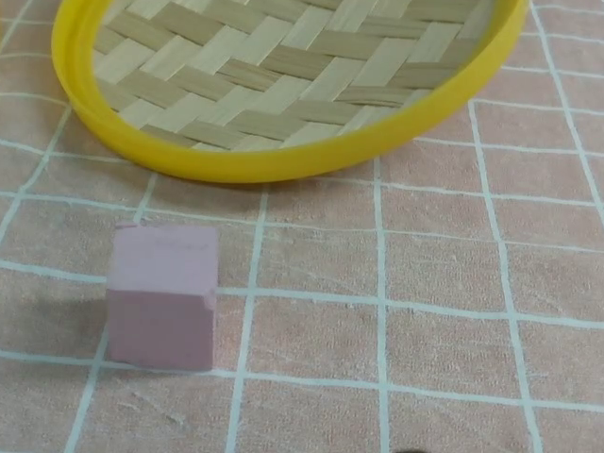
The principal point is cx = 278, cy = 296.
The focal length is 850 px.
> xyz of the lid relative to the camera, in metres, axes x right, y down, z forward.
(0.010, -0.120, 0.412)
